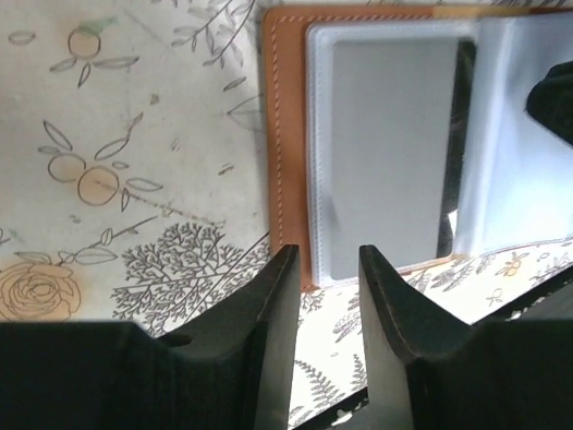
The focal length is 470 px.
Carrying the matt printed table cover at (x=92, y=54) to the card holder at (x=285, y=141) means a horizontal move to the right in the frame.
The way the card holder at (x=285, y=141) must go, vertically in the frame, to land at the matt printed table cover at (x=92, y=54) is up.
